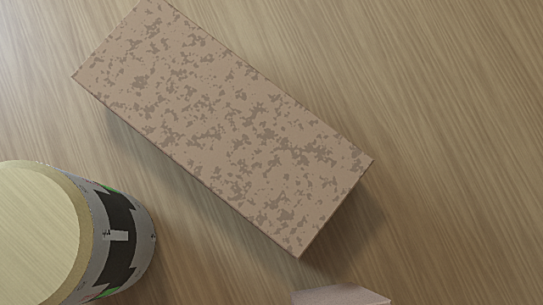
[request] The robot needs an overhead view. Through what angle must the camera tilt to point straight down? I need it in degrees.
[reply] 10
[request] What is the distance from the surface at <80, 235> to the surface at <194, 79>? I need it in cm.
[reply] 11
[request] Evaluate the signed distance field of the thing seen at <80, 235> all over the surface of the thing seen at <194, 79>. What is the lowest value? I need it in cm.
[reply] 3
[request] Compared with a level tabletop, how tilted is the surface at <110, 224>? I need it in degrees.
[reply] 90
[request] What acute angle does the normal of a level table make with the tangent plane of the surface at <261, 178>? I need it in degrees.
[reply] 90
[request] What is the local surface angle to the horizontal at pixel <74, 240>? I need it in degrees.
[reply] 0
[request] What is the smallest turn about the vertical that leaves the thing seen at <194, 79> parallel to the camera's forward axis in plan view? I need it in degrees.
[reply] 52
